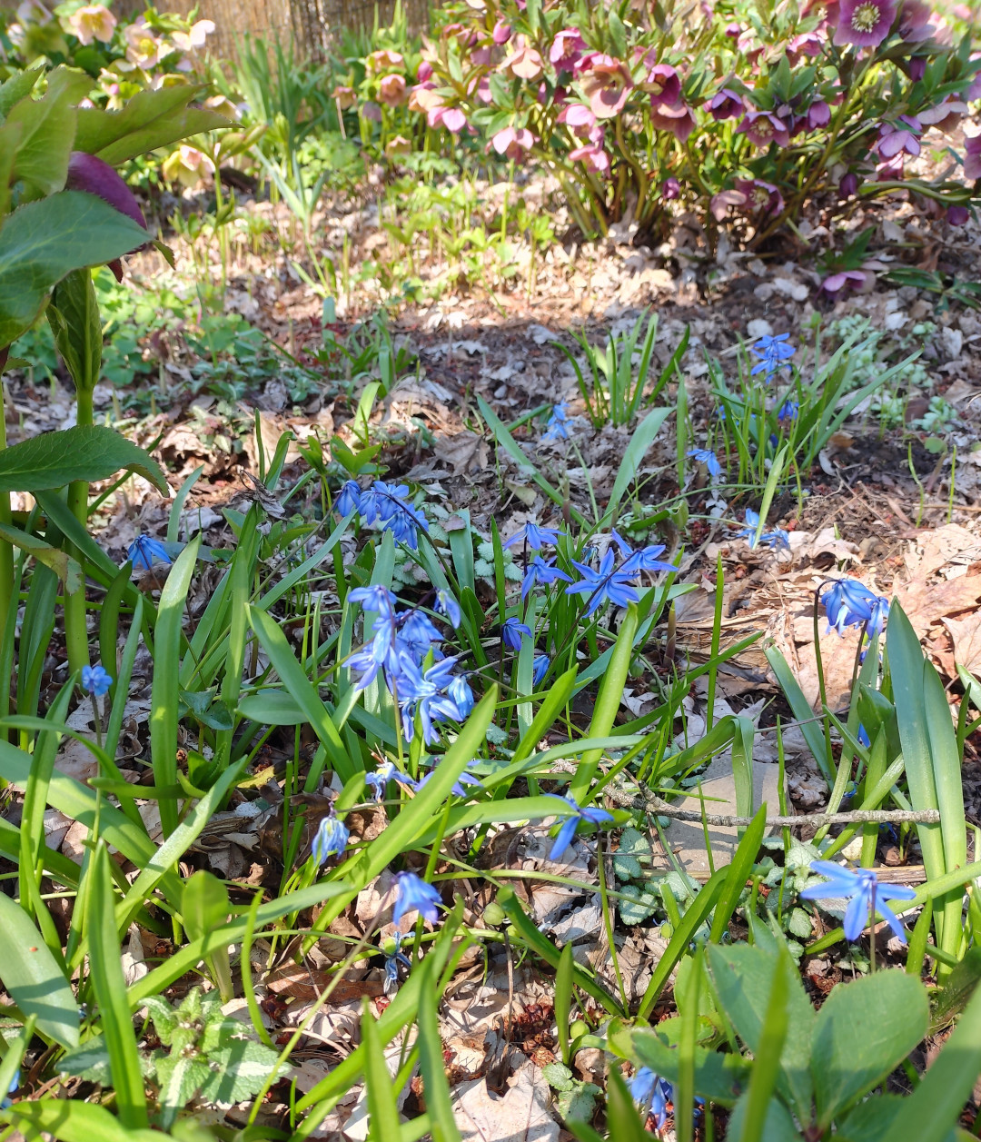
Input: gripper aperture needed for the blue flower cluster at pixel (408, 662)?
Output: 4.7 centimetres
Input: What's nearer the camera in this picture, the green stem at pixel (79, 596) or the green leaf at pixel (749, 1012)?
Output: the green leaf
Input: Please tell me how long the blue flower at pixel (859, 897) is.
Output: 3.6 centimetres
